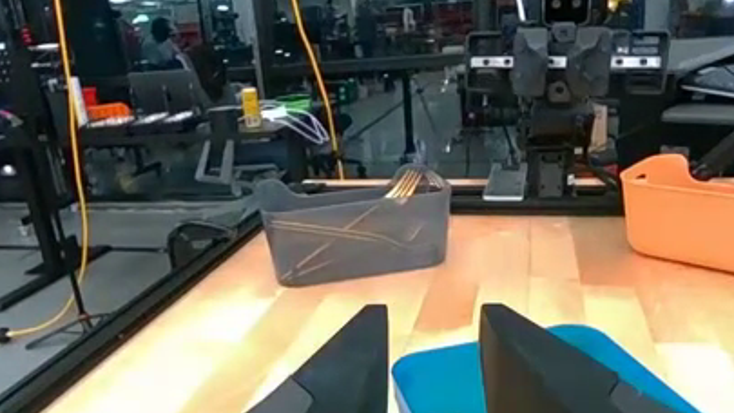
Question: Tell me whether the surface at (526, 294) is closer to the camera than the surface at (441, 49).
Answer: yes

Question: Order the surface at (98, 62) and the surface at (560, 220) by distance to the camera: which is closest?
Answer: The surface at (560, 220) is nearer the lens.

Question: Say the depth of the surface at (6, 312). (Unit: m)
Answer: That's 2.662 metres.

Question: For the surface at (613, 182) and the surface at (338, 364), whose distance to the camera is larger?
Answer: That's the surface at (613, 182).

